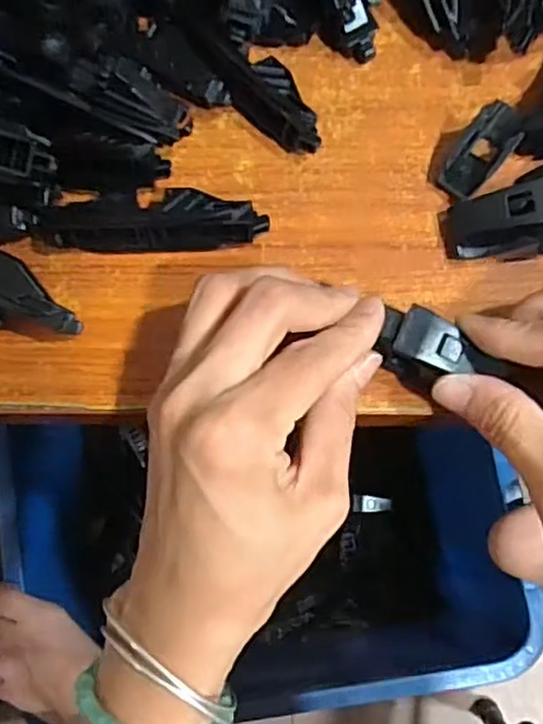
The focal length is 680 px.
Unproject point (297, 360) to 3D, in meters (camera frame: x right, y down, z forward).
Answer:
(0.008, 0.000, 0.203)

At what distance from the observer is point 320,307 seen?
21.7 cm

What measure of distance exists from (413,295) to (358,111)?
0.08 meters

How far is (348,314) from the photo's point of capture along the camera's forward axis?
228mm

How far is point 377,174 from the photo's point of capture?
270 millimetres

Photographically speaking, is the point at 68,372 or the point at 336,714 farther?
the point at 336,714

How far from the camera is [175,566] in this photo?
0.651ft

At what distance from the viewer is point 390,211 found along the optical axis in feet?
0.88

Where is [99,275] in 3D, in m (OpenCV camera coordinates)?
(-0.066, -0.033, 0.258)

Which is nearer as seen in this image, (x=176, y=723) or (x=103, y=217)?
(x=176, y=723)

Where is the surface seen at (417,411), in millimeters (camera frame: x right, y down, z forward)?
(53, 18, 248)

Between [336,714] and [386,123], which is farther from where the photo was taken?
[336,714]

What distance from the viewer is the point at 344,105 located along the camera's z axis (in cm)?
27.7

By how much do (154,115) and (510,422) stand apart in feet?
0.53

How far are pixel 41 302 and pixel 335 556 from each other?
1.704 feet

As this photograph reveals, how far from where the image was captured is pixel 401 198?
0.27 metres

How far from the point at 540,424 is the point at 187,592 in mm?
119

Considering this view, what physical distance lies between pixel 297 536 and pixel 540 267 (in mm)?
138

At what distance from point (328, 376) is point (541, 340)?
0.213 feet

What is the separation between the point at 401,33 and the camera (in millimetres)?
285

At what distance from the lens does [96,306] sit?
0.836 feet

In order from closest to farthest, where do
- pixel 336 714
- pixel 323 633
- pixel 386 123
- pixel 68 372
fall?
pixel 68 372 → pixel 386 123 → pixel 323 633 → pixel 336 714

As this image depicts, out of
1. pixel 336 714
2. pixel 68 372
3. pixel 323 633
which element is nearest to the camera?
pixel 68 372
